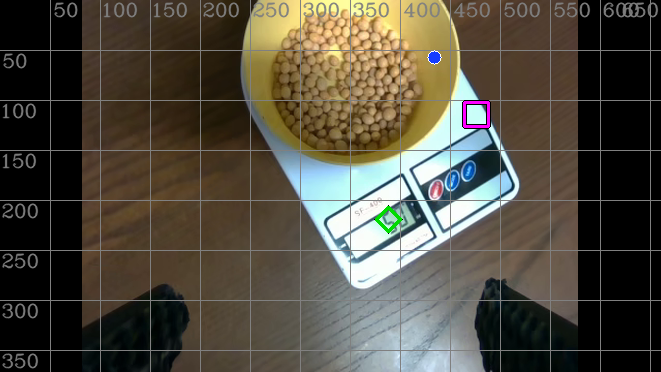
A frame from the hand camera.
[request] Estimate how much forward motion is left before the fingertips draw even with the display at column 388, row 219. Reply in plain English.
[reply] Still 13.9 centimetres.
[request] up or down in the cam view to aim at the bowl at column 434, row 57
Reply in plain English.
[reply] Up in the wrist-cam view.
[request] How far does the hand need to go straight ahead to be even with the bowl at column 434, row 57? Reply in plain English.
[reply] It's 15.1 centimetres.
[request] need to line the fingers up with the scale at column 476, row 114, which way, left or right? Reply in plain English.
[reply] Hmm, right.
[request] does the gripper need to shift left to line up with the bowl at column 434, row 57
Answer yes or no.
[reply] No.
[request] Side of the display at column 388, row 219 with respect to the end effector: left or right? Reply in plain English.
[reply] Right, that's it.
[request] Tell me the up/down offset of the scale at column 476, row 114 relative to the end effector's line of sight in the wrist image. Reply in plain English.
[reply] Go 1.1 centimetres up.
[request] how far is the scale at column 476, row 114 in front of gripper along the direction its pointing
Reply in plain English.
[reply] Looks like 17.7 centimetres.
